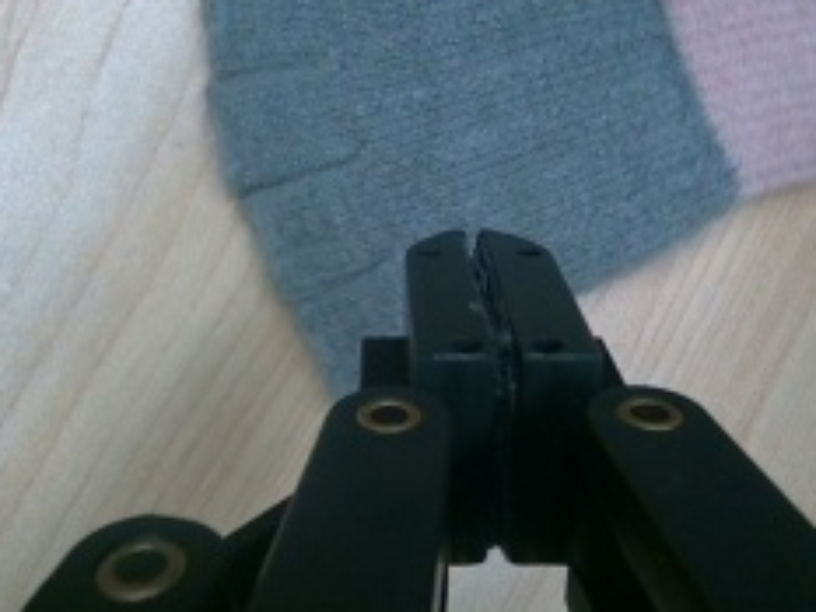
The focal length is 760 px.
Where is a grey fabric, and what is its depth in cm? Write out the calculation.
Position in the image: (453, 89)
Endpoints: (237, 194), (667, 33)
Size in pixels = √((667 - 237)² + (194 - 33)²) = 459 px
Actual size ≈ 10.6 cm
Depth = focal length · actual size / size in pixels = 760 · 10.6 / 459 = 17.6 cm
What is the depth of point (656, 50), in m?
0.177
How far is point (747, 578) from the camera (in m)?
0.055
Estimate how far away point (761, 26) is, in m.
0.185
